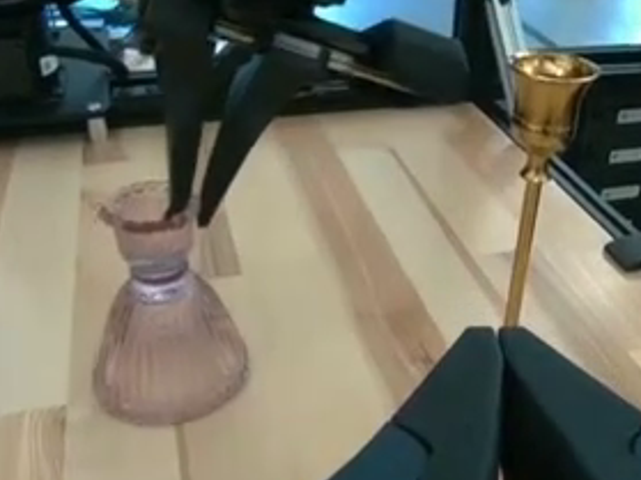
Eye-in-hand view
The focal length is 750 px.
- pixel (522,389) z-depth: 8.2 centimeters
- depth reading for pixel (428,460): 6.5 centimeters
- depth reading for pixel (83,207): 50.4 centimeters
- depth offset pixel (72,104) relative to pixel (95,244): 12.1 centimeters
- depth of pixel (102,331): 39.7 centimeters
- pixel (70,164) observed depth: 55.9 centimeters
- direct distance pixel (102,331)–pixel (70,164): 20.2 centimeters
